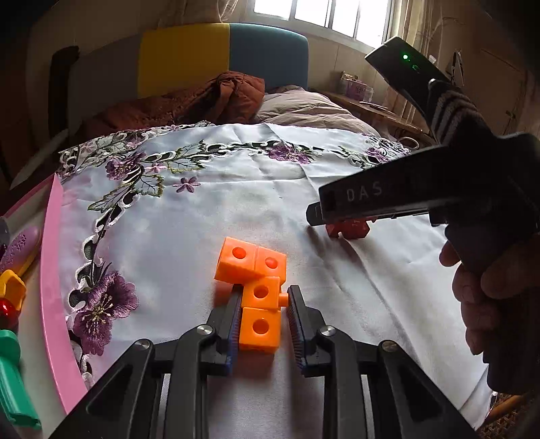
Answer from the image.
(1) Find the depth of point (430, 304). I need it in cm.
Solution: 12.9 cm
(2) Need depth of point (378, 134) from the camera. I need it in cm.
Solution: 55.8 cm
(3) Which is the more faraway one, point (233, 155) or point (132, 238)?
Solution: point (233, 155)
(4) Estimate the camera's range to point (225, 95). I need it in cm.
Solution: 47.0 cm
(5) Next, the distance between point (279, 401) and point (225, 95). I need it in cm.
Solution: 62.3 cm
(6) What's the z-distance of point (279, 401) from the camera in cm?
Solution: 8.0 cm
